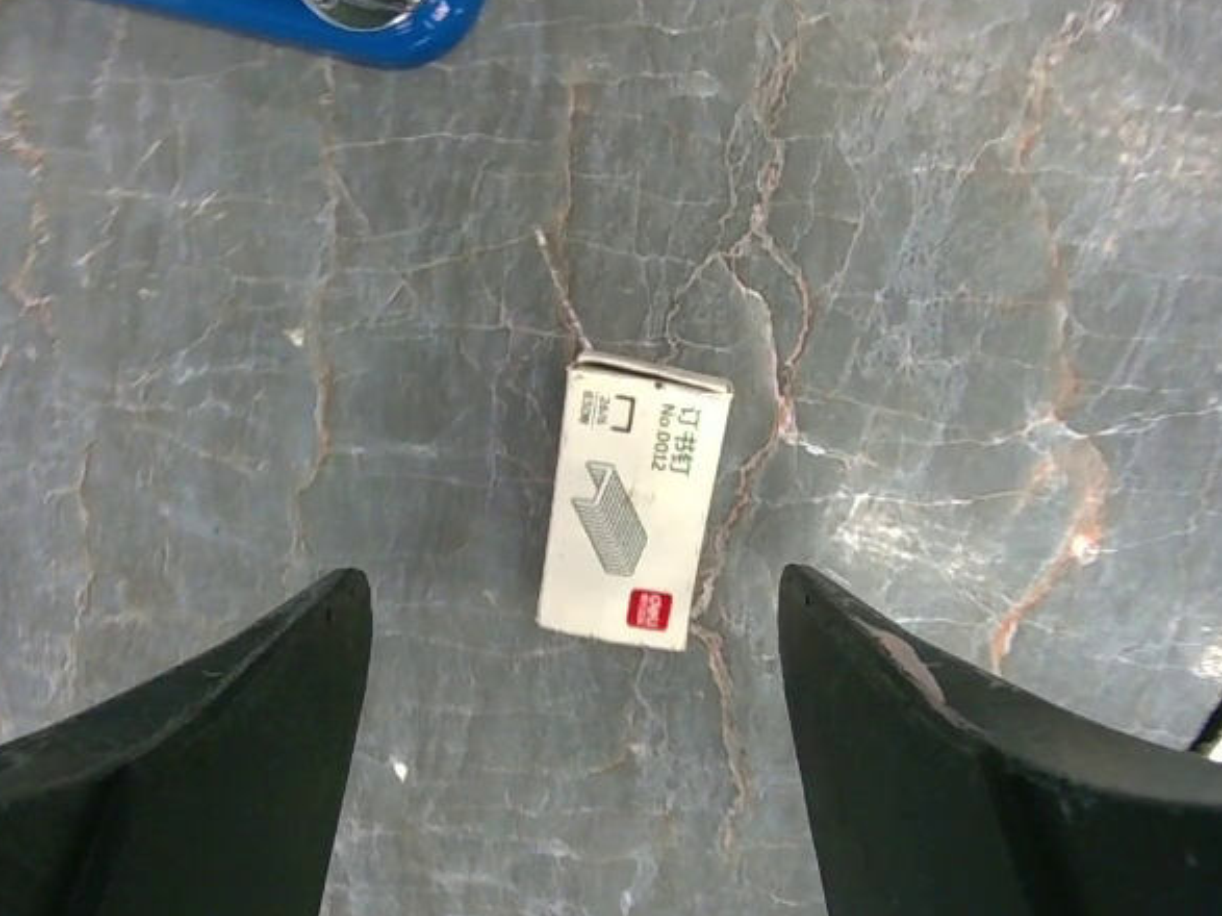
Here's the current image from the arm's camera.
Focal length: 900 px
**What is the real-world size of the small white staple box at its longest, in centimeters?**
approx. 5.6 cm

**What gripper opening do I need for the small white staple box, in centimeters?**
approx. 3.0 cm

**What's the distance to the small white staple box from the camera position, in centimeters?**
approx. 17.0 cm

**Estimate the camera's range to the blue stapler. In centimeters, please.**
approx. 16.2 cm

